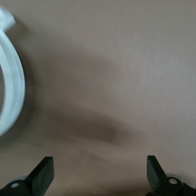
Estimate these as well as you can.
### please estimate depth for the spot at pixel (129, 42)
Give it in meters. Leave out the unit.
0.168

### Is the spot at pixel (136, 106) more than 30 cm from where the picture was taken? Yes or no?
No.

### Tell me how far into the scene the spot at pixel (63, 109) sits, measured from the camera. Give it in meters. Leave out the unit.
0.184

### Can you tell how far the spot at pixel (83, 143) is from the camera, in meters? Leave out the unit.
0.194

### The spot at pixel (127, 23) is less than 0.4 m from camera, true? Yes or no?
Yes.

